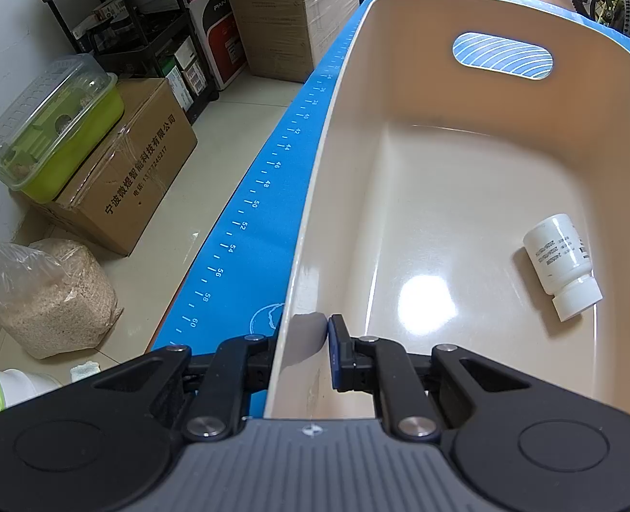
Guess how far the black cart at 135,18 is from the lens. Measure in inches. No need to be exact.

25 inches.

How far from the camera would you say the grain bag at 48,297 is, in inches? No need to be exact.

23 inches.

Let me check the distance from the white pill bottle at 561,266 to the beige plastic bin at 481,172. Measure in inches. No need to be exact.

4 inches.

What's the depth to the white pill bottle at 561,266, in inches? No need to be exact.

7 inches.

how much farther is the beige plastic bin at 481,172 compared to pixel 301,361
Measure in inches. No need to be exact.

5 inches.

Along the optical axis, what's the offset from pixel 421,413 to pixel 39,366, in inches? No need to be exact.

24 inches.

